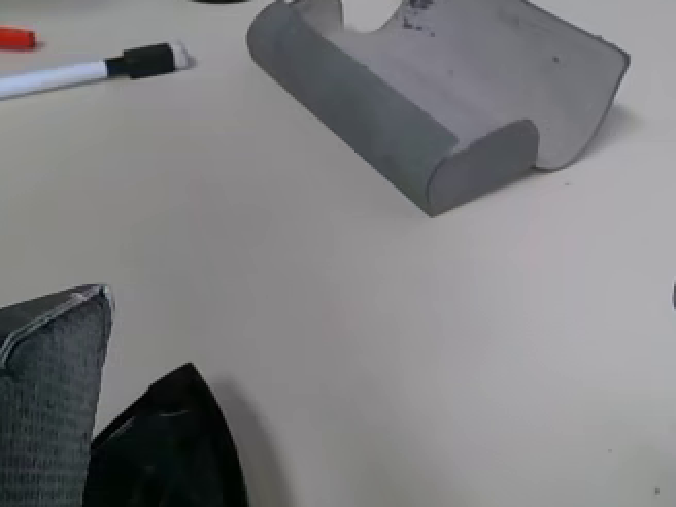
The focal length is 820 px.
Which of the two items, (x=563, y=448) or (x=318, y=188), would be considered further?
(x=318, y=188)

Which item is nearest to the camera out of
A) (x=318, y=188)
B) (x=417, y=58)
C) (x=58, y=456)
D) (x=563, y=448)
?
(x=58, y=456)

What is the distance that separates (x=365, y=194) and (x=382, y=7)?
0.585 ft

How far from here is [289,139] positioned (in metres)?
0.353

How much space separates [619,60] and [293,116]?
0.458 feet

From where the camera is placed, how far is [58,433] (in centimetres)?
8.1

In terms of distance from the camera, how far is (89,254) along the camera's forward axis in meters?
0.290

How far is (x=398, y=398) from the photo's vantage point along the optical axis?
0.245 meters

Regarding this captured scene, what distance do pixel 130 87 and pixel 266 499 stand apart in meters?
0.234

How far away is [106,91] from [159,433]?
219 mm

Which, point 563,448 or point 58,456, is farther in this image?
point 563,448

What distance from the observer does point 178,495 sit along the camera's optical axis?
19.3 centimetres

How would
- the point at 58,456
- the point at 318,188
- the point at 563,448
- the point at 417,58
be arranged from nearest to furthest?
the point at 58,456
the point at 563,448
the point at 318,188
the point at 417,58

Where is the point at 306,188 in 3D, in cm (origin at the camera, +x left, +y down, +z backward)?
(1.2, -2.6, -32.7)

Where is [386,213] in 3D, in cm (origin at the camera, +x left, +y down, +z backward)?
(-1.9, -1.6, -31.7)

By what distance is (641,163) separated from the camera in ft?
1.141

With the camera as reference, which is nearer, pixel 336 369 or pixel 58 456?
pixel 58 456

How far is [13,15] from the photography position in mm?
434

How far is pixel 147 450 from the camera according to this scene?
0.675ft

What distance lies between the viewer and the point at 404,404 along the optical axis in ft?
0.797

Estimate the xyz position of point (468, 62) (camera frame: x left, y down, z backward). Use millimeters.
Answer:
(-64, -93, -399)

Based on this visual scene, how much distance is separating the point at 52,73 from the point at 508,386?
0.838ft

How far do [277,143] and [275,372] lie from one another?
13.1 centimetres
